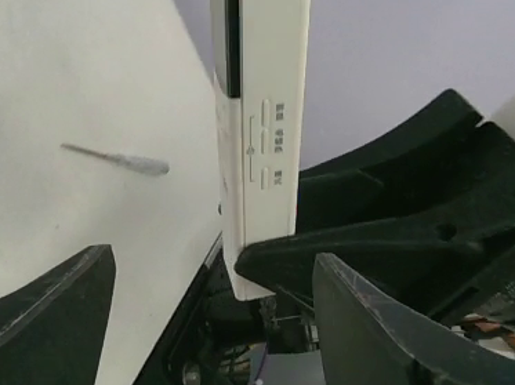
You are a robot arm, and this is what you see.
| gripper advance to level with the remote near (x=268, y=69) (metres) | 0.053 |
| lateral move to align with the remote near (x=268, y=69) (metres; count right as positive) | 0.016 |
